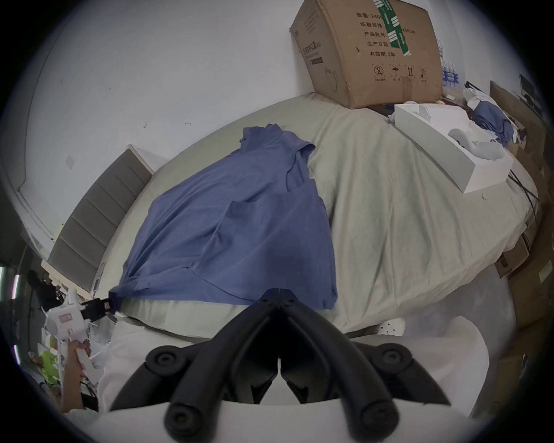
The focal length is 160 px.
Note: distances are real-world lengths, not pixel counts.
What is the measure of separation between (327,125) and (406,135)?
0.23m

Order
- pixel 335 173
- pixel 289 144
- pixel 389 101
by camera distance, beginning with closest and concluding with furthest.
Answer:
pixel 335 173 < pixel 289 144 < pixel 389 101

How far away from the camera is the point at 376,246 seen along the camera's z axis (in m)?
0.18

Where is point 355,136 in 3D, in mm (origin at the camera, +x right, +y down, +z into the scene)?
(194, -211, 341)

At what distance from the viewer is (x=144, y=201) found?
2.361 feet

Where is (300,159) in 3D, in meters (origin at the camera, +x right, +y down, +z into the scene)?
(0.049, -0.129, 0.324)

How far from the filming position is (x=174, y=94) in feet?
2.58

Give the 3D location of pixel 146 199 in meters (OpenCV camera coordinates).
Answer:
(-0.721, -0.125, 0.722)

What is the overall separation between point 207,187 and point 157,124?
44.17 inches

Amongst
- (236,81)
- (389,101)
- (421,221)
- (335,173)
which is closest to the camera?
(421,221)

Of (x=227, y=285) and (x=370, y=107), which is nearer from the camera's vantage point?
(x=227, y=285)

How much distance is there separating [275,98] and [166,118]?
836 millimetres

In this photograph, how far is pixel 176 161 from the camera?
3.078 ft

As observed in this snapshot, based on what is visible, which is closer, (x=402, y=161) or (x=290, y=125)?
(x=402, y=161)

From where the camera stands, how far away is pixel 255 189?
32.9cm

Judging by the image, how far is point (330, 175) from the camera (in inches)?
11.10

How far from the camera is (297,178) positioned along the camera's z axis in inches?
12.13

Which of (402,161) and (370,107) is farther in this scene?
(370,107)

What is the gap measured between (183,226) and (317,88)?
3.424ft

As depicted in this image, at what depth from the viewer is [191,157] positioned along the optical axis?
795 mm

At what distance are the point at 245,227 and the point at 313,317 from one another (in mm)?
216

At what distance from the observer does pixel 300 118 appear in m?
0.54

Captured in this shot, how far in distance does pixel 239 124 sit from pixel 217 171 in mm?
539
